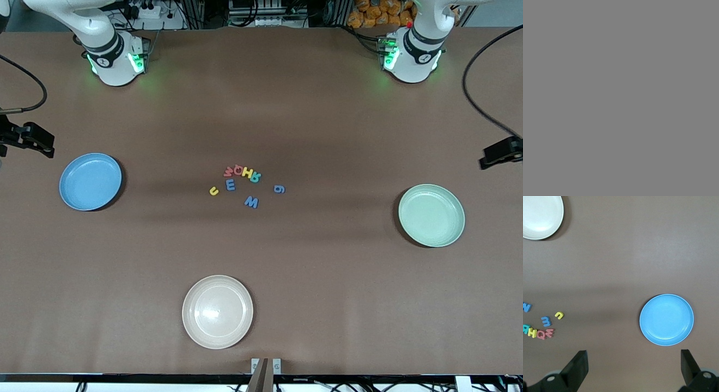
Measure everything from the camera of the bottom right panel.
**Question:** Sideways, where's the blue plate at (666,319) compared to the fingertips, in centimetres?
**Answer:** right: 9.4cm

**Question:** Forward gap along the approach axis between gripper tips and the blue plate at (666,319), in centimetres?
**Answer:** ~41.9cm

